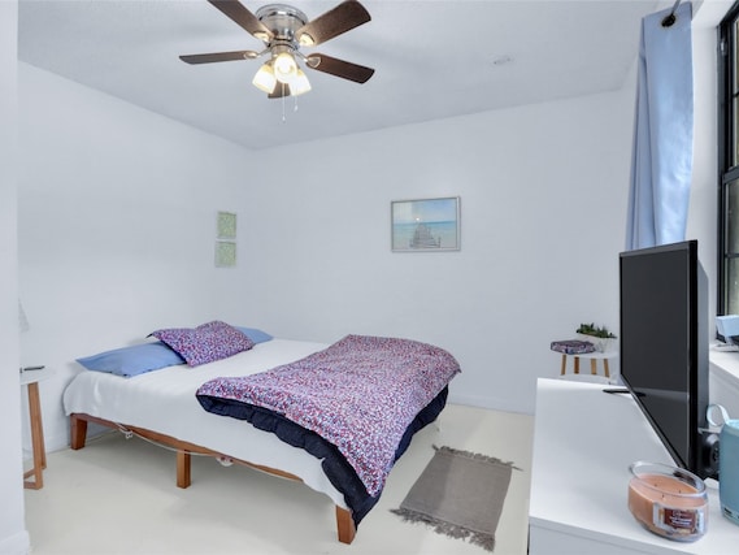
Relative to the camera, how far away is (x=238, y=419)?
2.05 metres

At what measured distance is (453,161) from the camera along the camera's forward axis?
3603mm

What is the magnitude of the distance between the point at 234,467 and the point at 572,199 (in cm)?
309

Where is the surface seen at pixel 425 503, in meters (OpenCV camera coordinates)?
(0.29, 1.17, 2.13)

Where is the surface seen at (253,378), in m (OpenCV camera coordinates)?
(-0.65, 0.57, 2.30)

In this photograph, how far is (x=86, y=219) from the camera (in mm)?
2893

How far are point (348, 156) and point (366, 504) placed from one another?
3.13m

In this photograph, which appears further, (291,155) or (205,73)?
(291,155)

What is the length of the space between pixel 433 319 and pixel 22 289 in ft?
9.88

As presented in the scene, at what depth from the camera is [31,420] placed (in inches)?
89.6

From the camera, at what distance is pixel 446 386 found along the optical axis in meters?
2.89

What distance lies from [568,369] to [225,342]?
2691mm

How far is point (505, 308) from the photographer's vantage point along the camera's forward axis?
346 centimetres

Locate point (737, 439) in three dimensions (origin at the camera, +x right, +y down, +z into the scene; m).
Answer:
(0.72, 0.32, 0.82)

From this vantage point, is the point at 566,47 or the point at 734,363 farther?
the point at 566,47

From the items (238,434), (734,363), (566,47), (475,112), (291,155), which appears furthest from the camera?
(291,155)

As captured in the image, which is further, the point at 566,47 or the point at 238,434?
the point at 566,47

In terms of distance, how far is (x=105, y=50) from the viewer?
2403mm

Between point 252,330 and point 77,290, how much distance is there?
139 centimetres

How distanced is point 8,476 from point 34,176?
1869 mm

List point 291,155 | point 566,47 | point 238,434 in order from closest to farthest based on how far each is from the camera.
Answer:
1. point 238,434
2. point 566,47
3. point 291,155

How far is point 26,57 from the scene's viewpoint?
2.48 metres

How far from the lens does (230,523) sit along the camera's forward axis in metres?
1.97
